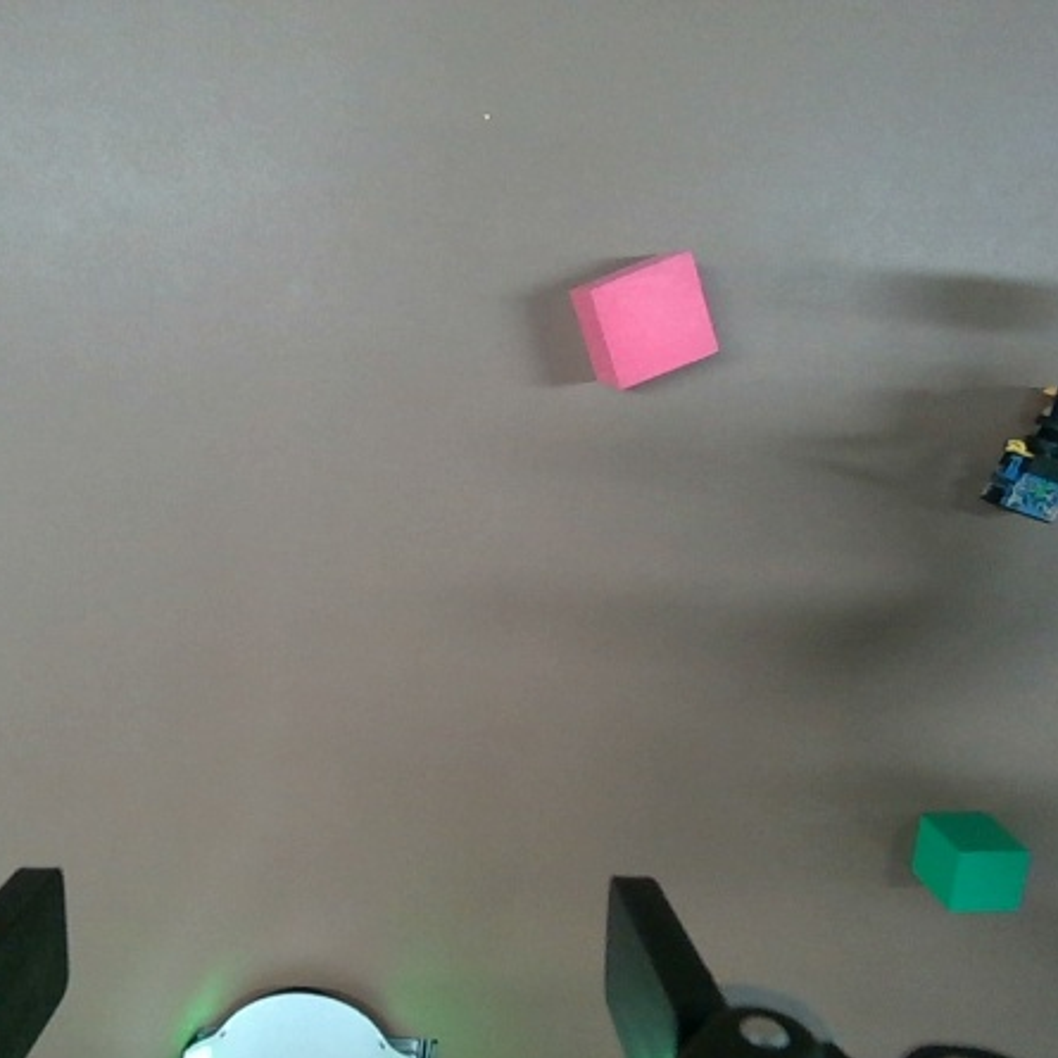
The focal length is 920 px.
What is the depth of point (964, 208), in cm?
55.4
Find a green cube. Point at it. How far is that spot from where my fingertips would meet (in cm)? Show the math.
Where the fingertips would meet: pixel (337, 929), depth ≈ 16.4 cm
Green cube: pixel (971, 861), depth ≈ 63.3 cm
Ahead = object depth - fingertip depth = 63.3 - 16.4 = 46.9 cm
Right of the fingertips ≈ 41.0 cm
Down from the fingertips ≈ 13.3 cm
Distance = √(ahead² + right² + down²) = √(46.9² + 41.0² + 13.3²) = 63.7 cm
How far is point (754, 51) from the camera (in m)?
0.528
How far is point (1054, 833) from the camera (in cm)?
68.3
